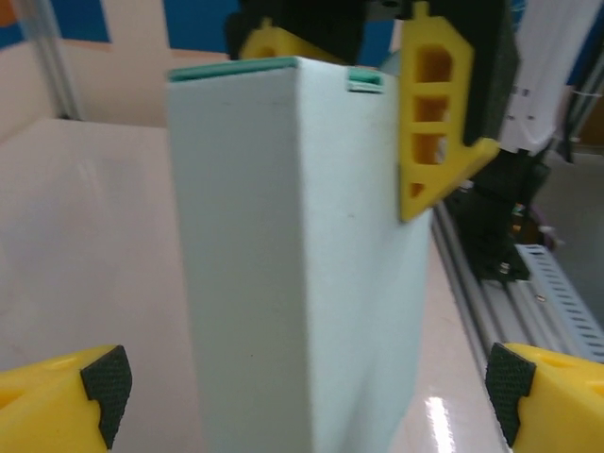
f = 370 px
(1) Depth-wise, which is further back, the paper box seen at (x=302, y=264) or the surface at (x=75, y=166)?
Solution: The surface at (x=75, y=166)
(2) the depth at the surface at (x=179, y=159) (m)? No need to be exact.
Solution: ~0.09 m
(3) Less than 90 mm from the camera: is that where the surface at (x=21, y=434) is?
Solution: Yes
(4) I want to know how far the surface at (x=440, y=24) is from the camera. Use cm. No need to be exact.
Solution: ~10 cm
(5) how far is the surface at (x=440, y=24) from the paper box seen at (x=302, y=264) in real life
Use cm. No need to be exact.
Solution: ~7 cm
